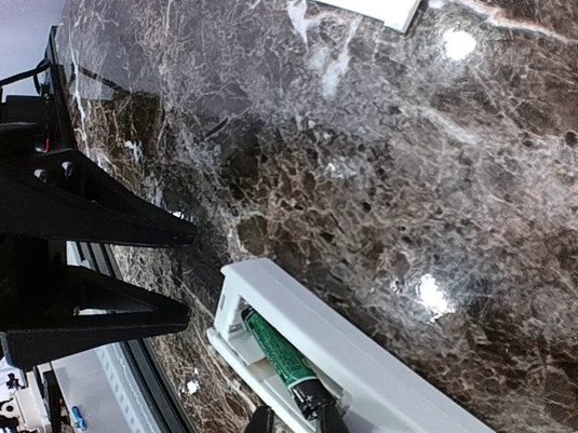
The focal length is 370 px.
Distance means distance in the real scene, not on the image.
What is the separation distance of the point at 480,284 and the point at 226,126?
112 mm

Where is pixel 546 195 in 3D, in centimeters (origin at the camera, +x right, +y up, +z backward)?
(5.9, 0.5, -7.1)

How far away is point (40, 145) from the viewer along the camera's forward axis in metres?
0.36

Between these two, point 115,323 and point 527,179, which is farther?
point 115,323

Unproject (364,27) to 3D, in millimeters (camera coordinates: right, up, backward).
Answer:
(23, 58, -101)

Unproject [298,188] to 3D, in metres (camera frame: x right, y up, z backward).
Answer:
(0.003, 0.009, -0.123)

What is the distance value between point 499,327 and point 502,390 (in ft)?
0.06

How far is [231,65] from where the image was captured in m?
0.14

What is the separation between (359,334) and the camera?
0.10 metres

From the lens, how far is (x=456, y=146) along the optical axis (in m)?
0.09

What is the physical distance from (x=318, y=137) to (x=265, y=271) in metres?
0.05

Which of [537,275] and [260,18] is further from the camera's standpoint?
[260,18]

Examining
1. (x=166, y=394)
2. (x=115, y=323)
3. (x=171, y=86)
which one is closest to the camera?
(x=115, y=323)

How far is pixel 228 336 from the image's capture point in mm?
125

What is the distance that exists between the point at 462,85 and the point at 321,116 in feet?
0.15

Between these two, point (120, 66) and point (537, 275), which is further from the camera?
point (120, 66)

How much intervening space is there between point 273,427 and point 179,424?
16.2cm

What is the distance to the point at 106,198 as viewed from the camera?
0.469 ft

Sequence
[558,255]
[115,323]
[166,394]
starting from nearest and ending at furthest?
[558,255] < [115,323] < [166,394]

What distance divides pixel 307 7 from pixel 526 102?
8.0 centimetres

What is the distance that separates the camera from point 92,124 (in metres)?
0.28

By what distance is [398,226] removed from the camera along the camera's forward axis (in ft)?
0.33

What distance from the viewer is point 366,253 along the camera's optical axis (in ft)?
0.35
